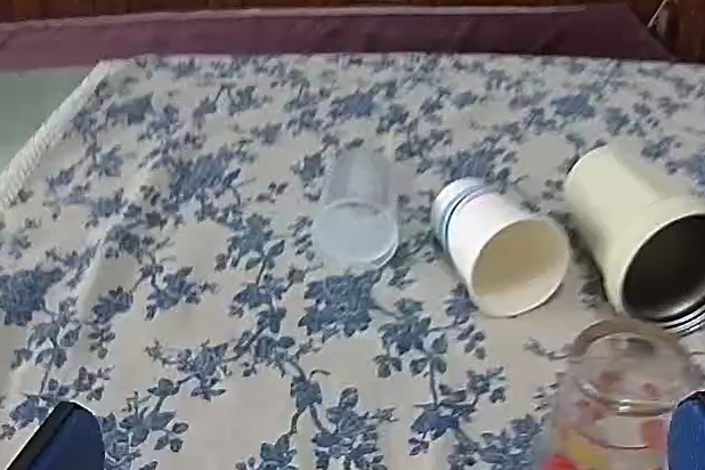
A speaker who always confuses left and right asks for 'the right one' of the small white cup @ (512, 257) and the frosted plastic cup @ (354, 226) in this picture. Which do they actually want, the small white cup @ (512, 257) or the frosted plastic cup @ (354, 226)?
The frosted plastic cup.
If the frosted plastic cup @ (354, 226) and the small white cup @ (512, 257) are sorted by x with reverse=True, which ends up last, the frosted plastic cup @ (354, 226) or the small white cup @ (512, 257)?
The frosted plastic cup.
